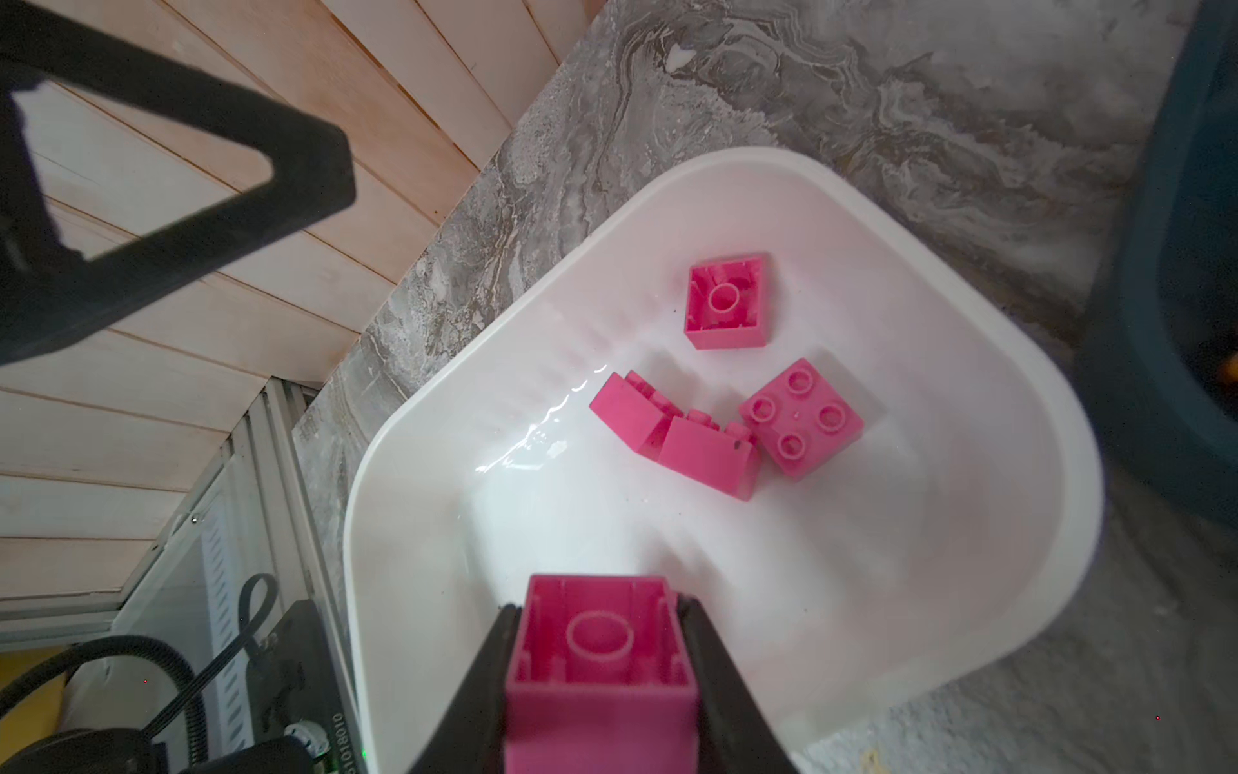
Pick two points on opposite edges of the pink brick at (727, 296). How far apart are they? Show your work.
Actual size ≈ 3.6 cm
Opposite edges: (727, 259), (727, 347)
Apparent size = 347 − 259 = 88 px
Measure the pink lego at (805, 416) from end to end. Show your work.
Actual size ≈ 3.2 cm
Opposite edges: (765, 448), (836, 392)
Apparent size = √((836 − 765)² + (448 − 392)²) = 90 px
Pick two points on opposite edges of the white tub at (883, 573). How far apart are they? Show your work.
Actual size ≈ 25.1 cm
Opposite edges: (356, 476), (1086, 424)
Apparent size = √((1086 − 356)² + (476 − 424)²) = 732 px
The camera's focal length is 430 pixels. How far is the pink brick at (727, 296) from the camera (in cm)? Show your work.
Distance from the camera = focal length × actual size / apparent size = 430 × 3.6 / 88 = 17.6 cm
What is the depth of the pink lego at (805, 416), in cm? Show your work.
Distance from the camera = focal length × actual size / apparent size = 430 × 3.2 / 90 = 15.3 cm
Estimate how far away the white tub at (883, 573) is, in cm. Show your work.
Distance from the camera = focal length × actual size / apparent size = 430 × 25.1 / 732 = 14.7 cm
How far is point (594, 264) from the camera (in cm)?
18.4
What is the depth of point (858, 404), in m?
0.167
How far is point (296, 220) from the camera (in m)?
0.091
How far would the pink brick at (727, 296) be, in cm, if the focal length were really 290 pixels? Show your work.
Distance from the camera = focal length × actual size / apparent size = 290 × 3.6 / 88 = 11.9 cm
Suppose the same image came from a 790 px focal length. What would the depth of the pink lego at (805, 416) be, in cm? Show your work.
Distance from the camera = focal length × actual size / apparent size = 790 × 3.2 / 90 = 28.1 cm
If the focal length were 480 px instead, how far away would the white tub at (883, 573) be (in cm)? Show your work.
Distance from the camera = focal length × actual size / apparent size = 480 × 25.1 / 732 = 16.5 cm
